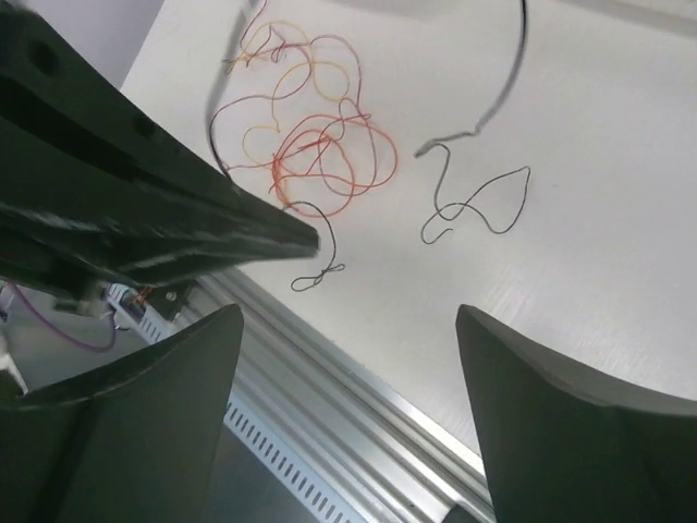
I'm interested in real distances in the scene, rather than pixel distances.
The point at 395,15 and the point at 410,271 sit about 31.2 cm from each other.
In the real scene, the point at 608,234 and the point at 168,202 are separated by 38.5 cm, point to point.
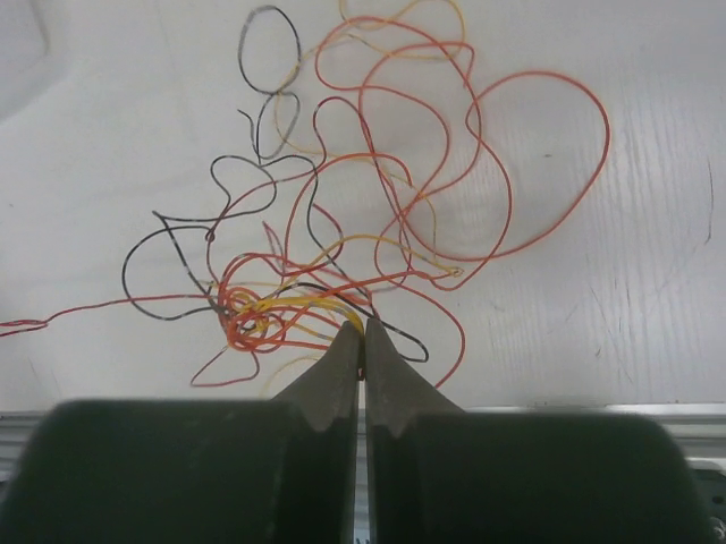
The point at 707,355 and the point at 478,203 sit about 18.4 cm from each other.
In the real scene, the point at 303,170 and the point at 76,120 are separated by 27.4 cm, point to point.
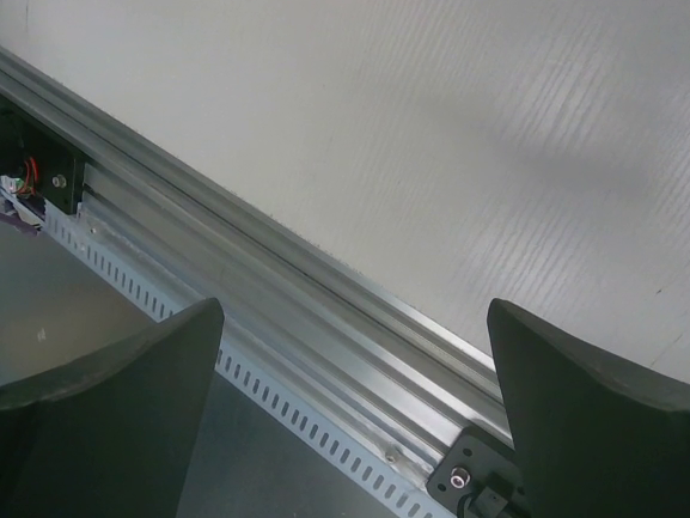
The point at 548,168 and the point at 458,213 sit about 5.5 cm from each other.
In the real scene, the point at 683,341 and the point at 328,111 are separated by 23.9 cm, point to point.
